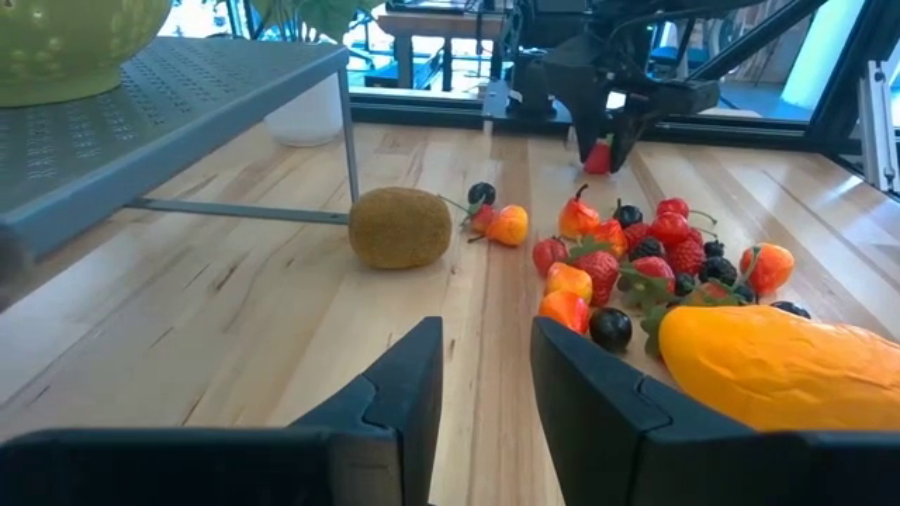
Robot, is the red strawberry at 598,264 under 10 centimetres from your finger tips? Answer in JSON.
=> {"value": false}
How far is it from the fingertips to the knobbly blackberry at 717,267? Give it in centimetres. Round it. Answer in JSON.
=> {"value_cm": 26}
